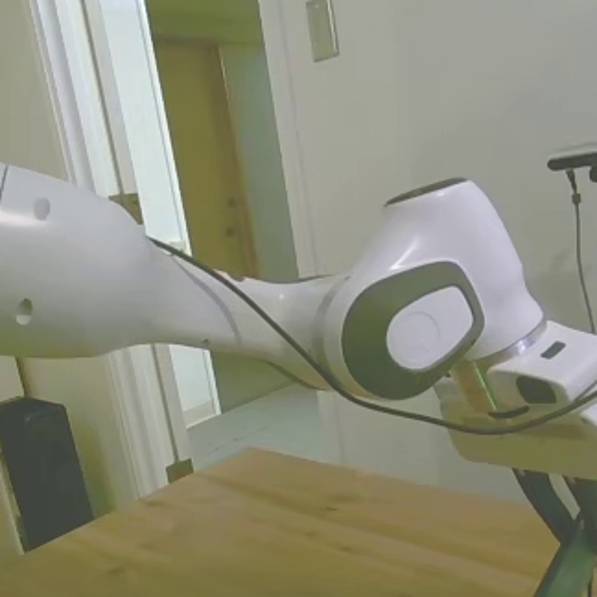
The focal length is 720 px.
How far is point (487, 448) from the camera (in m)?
0.643
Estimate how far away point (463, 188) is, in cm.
52.0
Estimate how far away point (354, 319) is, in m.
0.481
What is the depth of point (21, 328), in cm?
39.0
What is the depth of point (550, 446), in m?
0.574
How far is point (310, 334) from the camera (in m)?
0.531
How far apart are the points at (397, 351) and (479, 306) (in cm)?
7.5
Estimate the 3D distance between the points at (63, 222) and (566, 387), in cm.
33.9
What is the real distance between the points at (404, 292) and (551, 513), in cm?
28.0
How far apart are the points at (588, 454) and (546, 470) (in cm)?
9.9
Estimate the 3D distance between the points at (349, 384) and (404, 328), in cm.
5.8
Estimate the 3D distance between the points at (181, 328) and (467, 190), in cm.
23.1
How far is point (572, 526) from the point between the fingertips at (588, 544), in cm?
2.2
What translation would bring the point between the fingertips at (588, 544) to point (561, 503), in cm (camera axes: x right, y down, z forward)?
-2.2, -3.5, 0.7
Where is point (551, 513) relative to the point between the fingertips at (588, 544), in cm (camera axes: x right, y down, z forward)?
-3.2, -2.8, 0.1
